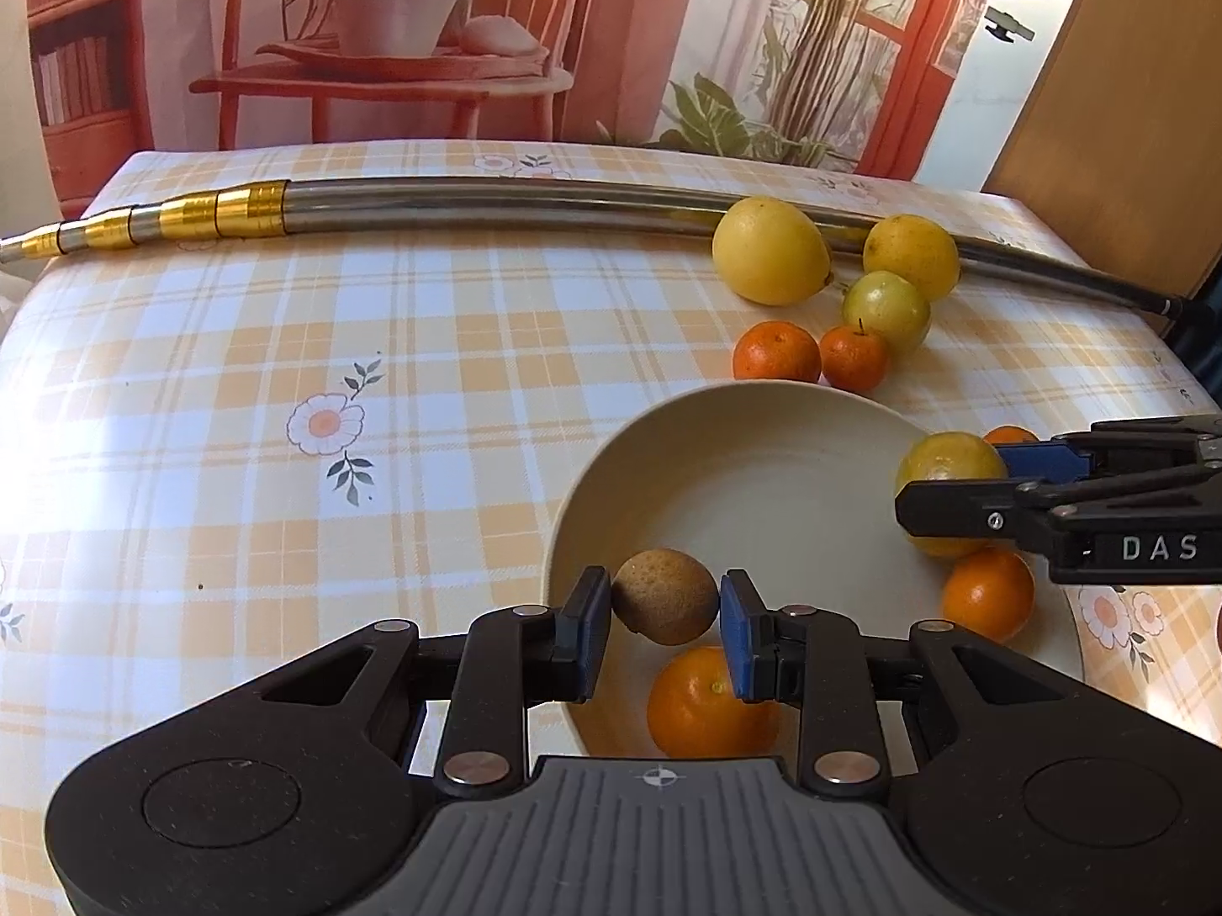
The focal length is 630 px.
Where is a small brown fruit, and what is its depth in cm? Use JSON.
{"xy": [665, 595], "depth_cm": 14.2}
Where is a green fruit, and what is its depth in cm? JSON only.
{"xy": [880, 303], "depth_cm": 30.0}
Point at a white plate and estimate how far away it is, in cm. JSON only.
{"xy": [764, 477], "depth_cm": 24.1}
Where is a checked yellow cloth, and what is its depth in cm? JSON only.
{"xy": [259, 451], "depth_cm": 20.0}
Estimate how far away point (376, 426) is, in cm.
22.2
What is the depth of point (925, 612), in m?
0.216
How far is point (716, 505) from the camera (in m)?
0.227
